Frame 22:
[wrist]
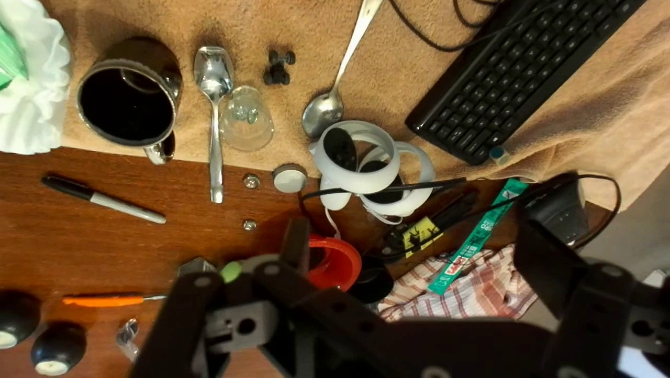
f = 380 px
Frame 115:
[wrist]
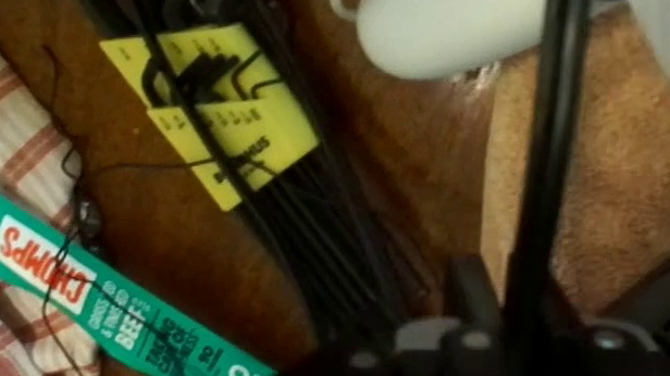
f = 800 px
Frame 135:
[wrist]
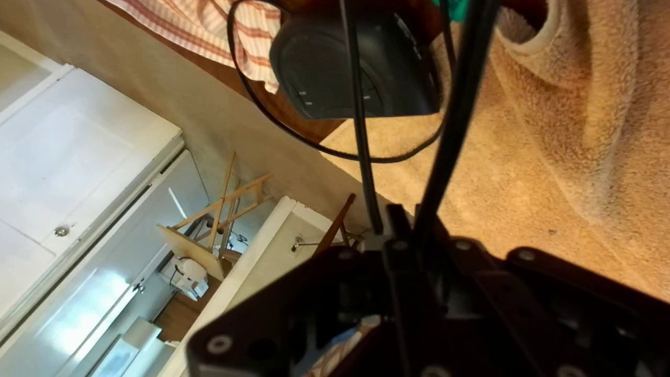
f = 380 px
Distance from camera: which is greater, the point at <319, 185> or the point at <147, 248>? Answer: the point at <147, 248>
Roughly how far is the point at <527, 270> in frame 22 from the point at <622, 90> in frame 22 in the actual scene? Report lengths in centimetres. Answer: 46.6 cm
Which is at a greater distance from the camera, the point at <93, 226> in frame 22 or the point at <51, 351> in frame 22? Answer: the point at <51, 351> in frame 22
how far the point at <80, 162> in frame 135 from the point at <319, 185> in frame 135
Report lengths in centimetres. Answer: 149.7 cm
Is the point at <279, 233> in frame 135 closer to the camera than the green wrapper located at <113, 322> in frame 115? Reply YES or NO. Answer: NO
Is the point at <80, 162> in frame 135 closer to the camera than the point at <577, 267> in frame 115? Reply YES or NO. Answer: NO
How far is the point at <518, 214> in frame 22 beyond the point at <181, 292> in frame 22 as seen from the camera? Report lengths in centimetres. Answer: 50.6 cm
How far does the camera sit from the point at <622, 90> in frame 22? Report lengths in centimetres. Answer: 48.4 cm
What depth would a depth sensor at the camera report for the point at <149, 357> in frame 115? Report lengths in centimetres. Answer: 30.5 cm
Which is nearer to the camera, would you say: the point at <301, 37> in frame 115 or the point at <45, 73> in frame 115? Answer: the point at <301, 37> in frame 115
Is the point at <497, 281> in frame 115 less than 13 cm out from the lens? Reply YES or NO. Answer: NO
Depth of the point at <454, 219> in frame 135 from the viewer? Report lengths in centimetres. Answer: 42.5 cm
